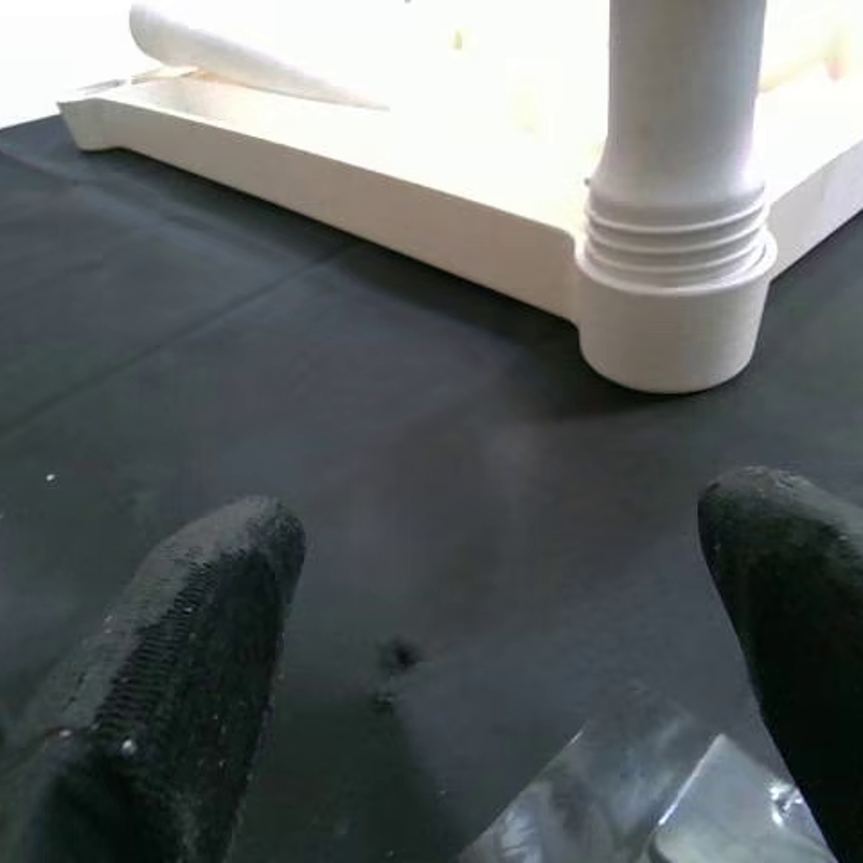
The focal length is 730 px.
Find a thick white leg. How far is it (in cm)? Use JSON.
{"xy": [676, 250], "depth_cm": 16.2}
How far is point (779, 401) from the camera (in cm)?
19.1
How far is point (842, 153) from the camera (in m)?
0.214
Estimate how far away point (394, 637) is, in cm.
14.6
